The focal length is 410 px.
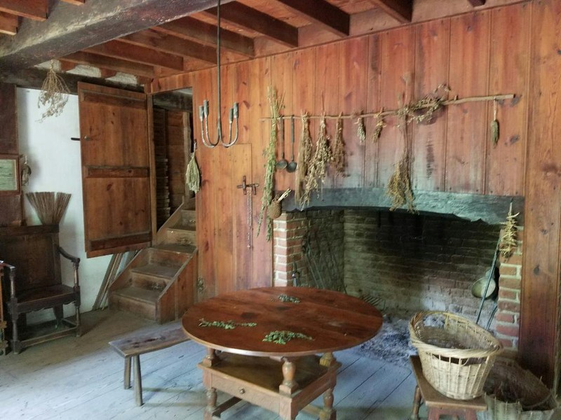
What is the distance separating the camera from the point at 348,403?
2.48 metres

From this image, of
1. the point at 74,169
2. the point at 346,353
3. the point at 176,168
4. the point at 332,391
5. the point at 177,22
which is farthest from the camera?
the point at 176,168

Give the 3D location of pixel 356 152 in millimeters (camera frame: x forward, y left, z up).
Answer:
(2842, -527, 401)

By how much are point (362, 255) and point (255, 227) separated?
1.28m

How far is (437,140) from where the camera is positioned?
251 cm

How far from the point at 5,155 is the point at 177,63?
1.64m

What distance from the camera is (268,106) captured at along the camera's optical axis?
327 centimetres

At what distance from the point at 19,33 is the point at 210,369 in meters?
2.43

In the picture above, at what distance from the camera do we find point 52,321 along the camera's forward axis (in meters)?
3.77

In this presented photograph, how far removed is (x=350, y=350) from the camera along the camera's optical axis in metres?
3.26

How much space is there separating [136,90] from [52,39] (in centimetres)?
185

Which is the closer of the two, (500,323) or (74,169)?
(500,323)

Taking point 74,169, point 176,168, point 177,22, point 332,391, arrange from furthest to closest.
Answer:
point 176,168 > point 74,169 > point 177,22 > point 332,391

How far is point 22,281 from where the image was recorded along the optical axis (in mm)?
3525

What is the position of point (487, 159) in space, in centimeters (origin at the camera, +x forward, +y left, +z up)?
(235, -119, 29)

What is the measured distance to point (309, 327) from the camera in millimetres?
1959

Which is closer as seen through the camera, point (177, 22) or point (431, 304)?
point (177, 22)

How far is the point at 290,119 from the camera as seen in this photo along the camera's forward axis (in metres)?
3.14

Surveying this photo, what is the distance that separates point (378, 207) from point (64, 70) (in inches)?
117

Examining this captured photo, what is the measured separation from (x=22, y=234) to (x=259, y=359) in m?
2.53

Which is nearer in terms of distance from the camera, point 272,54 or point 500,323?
point 500,323

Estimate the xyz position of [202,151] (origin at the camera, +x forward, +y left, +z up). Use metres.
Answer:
(3.83, 0.73, 0.55)

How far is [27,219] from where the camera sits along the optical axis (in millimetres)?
3646
